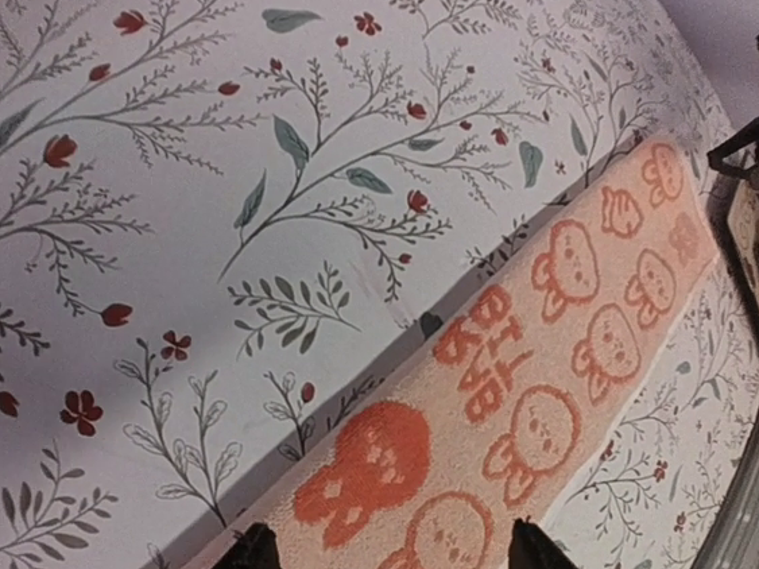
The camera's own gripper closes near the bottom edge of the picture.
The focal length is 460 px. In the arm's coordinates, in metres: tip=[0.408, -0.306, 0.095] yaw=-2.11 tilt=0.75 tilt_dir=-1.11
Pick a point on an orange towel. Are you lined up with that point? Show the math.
Orange towel: pixel (391, 521)
Spot straight below the gripper: (302, 482)
Gap right in the picture ≈ 0.042 m
Gap up in the picture ≈ -0.023 m
Picture right, in the arm's axes = (cos(yaw), sin(yaw)) = (cos(-2.11), sin(-2.11)) = (-0.513, -0.858)
Picture up, in the arm's axes = (-sin(yaw), cos(yaw)) = (0.858, -0.513)
Move = gap right × picture right + gap up × picture up = 0.042 × (-0.513, -0.858) + (-0.023) × (0.858, -0.513) = (-0.041, -0.024) m
Target = tip + move = (0.408, -0.306) + (-0.041, -0.024) = (0.367, -0.330) m
Length of the move = √((-0.041)² + (-0.024)²) = 0.048 m
Lined up (within 0.02 m)? 0.048 ≥ 0.02, so no
